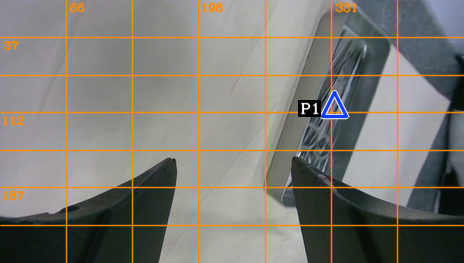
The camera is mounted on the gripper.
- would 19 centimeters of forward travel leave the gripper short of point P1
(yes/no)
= no
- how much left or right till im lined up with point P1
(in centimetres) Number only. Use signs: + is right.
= +11.5
